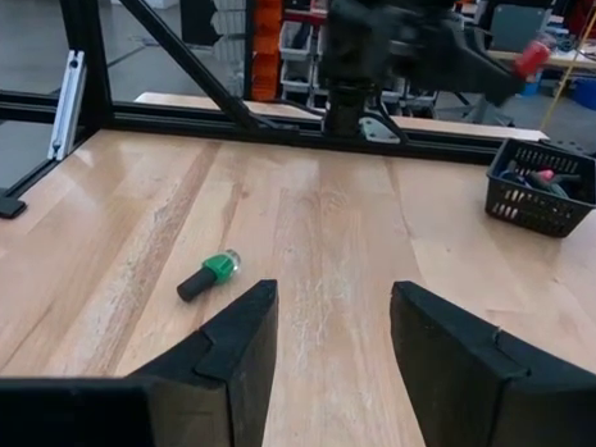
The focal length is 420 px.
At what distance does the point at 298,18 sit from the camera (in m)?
2.405

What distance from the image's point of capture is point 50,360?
0.275 m

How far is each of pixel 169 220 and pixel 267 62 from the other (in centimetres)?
232.6

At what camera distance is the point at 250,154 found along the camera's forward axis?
576 mm

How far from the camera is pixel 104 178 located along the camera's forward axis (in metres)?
0.485

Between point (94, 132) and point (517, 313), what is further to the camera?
point (94, 132)

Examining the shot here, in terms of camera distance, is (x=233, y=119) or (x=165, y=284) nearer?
(x=165, y=284)

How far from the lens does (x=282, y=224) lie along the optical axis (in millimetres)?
437

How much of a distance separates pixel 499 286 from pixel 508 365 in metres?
0.359

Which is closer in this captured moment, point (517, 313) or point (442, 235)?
point (517, 313)

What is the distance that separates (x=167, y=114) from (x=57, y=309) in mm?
392

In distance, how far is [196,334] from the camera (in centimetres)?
7.2

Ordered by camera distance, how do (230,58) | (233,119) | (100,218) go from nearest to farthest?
(100,218) < (233,119) < (230,58)

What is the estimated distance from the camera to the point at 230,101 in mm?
586

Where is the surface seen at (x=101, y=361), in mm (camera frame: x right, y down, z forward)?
(-133, 94, 279)

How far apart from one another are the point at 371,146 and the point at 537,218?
24.2 centimetres

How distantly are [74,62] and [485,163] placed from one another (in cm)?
59.1

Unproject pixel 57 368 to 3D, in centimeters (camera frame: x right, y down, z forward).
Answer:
(-16.0, 9.6, 27.1)

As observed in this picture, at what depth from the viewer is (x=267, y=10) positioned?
237.9 centimetres

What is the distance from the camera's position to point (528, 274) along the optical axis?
40.2 centimetres

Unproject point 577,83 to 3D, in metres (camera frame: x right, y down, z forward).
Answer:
(2.549, -1.276, 3.780)

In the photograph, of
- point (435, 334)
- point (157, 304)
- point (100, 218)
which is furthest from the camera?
point (100, 218)

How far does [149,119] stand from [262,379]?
0.596m
